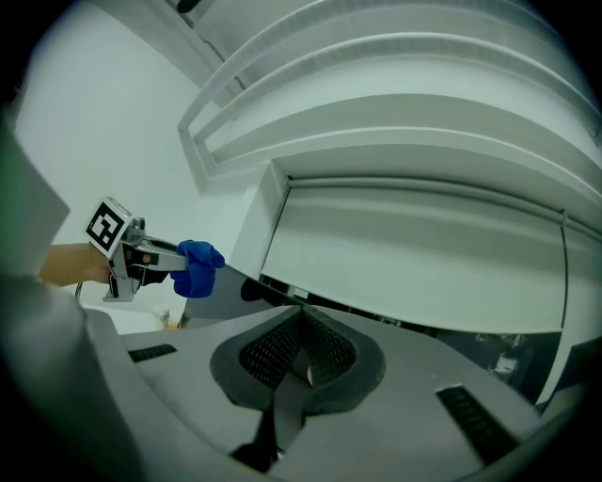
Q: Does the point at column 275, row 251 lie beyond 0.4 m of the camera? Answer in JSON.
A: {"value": true}
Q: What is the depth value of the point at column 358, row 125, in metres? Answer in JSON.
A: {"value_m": 0.562}
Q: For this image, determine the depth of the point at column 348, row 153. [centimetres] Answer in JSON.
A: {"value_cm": 57.1}
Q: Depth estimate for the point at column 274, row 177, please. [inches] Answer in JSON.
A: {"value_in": 31.8}
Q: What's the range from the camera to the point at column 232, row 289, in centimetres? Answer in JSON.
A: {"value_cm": 32.4}
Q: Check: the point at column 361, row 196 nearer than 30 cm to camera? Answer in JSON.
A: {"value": false}
